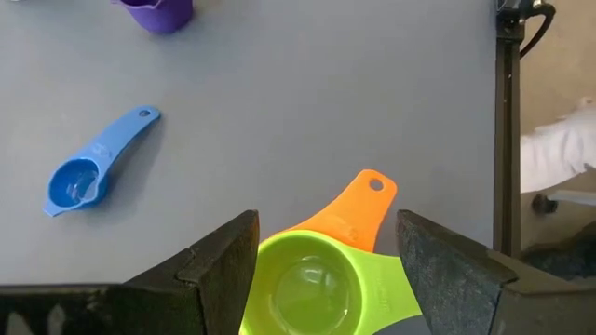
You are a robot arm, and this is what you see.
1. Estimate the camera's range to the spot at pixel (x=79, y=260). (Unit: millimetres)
approx. 266 mm
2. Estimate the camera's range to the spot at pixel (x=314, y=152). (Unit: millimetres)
approx. 268 mm
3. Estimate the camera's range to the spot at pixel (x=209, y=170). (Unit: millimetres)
approx. 278 mm
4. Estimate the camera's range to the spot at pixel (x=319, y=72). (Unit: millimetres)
approx. 297 mm
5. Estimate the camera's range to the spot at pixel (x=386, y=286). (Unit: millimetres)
approx. 170 mm
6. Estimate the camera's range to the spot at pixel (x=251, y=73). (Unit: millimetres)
approx. 310 mm
